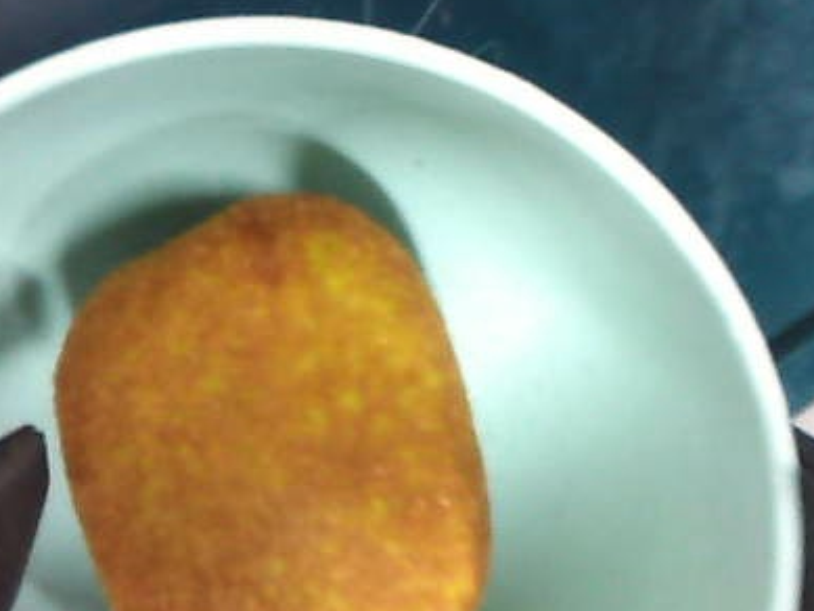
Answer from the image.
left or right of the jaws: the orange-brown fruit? left
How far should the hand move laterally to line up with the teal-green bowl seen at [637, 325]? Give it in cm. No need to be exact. right by 3 cm
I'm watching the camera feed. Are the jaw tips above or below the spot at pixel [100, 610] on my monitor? above
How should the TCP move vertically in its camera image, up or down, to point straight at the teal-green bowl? up
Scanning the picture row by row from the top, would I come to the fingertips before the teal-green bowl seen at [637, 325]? no
